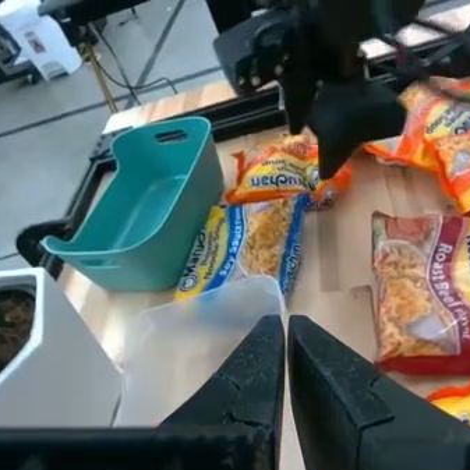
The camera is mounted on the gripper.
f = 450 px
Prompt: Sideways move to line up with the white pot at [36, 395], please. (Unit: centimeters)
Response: I'd say 14.0 cm to the left.

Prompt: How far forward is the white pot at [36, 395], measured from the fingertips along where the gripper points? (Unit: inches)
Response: I'd say 5.4 in.

